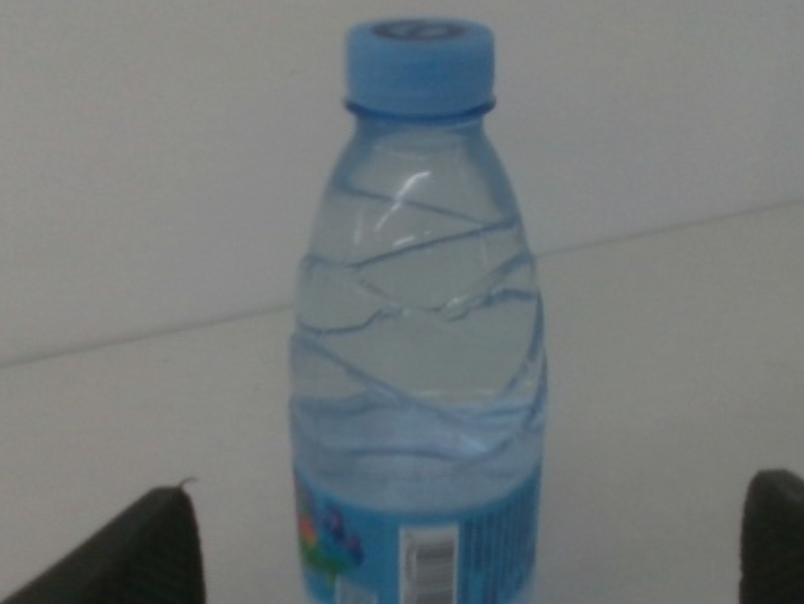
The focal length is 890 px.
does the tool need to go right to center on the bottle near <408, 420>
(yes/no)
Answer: No
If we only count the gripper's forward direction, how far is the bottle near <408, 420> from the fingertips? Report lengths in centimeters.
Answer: 7.8 cm
